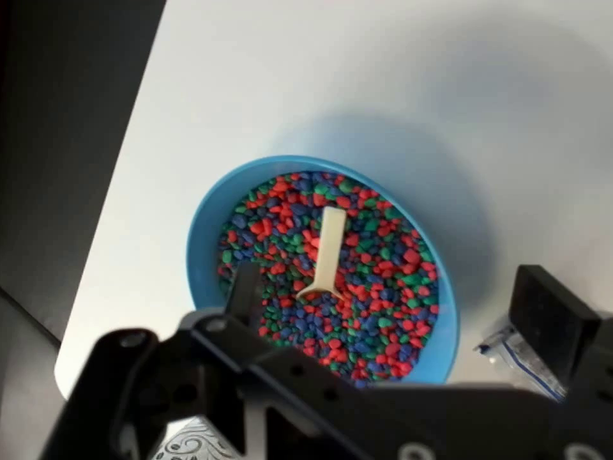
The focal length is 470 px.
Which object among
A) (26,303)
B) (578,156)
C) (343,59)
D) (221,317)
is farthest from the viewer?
(26,303)

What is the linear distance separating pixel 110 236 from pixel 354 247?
26.9 centimetres

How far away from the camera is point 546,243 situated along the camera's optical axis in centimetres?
26.5

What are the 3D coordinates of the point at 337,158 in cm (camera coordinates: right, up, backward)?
(2.0, 4.7, -30.6)

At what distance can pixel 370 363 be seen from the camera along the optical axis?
297mm

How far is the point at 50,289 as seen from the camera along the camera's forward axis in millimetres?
1018

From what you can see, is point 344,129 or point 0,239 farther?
point 0,239

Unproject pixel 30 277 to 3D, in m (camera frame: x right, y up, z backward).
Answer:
(-0.619, -0.107, -1.039)

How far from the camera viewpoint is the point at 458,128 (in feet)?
0.872

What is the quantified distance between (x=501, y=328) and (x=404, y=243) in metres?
0.082

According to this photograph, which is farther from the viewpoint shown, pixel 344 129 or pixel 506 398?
pixel 344 129

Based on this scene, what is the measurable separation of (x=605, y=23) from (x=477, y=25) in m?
0.057

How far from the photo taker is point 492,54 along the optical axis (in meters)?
0.247

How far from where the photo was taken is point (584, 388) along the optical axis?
88mm

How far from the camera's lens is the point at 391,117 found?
0.924 feet

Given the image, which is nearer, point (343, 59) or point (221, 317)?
point (221, 317)

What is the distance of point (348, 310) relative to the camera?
0.298 metres

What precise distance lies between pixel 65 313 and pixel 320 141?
931 millimetres

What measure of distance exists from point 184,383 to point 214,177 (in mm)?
263

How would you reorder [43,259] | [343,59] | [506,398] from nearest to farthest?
[506,398]
[343,59]
[43,259]

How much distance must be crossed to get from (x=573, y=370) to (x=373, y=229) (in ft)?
0.516

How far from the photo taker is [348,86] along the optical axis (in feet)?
0.942

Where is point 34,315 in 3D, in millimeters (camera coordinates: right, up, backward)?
(-639, -202, -1089)
